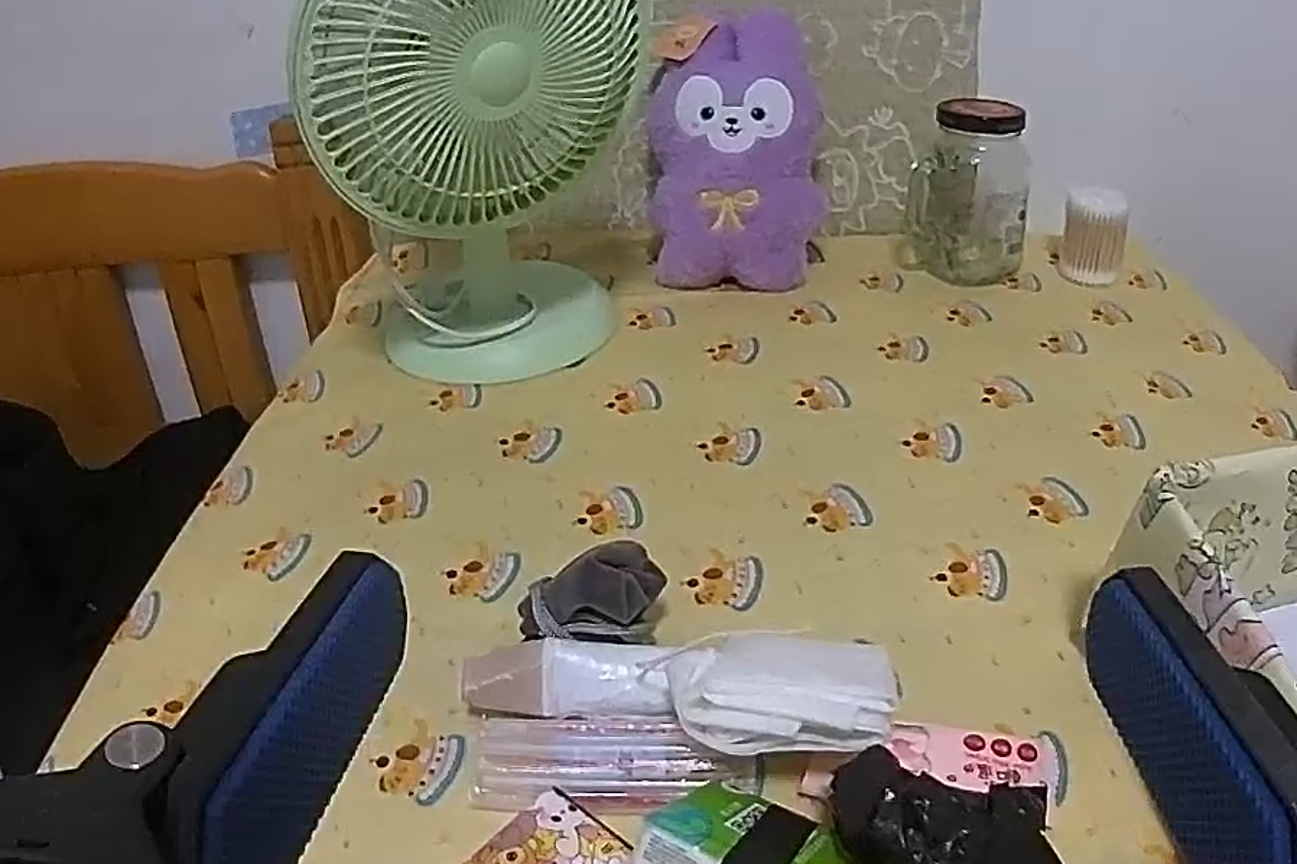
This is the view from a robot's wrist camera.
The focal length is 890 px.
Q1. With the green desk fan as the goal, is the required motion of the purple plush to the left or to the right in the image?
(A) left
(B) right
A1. A

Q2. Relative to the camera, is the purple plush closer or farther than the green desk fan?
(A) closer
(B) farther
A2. B

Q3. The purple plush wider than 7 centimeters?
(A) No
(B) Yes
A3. B

